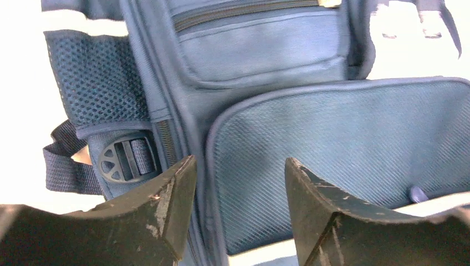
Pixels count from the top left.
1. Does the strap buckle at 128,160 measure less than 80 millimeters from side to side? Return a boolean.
true
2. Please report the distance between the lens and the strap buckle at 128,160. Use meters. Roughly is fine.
0.15 meters
